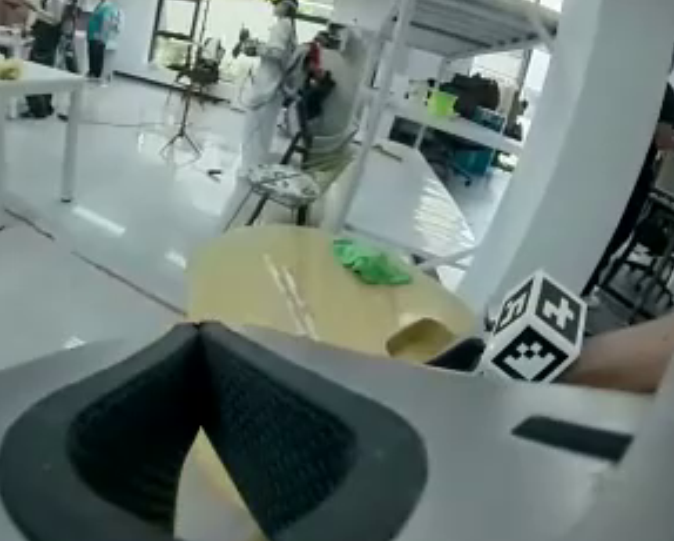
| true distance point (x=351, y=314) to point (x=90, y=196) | 2.00 m |
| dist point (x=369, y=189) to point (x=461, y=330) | 1.03 m |
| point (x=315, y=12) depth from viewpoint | 4.39 m |
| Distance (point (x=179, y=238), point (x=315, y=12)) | 4.38 m |
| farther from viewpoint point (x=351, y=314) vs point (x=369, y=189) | point (x=369, y=189) |
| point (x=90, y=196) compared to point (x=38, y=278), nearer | point (x=38, y=278) |
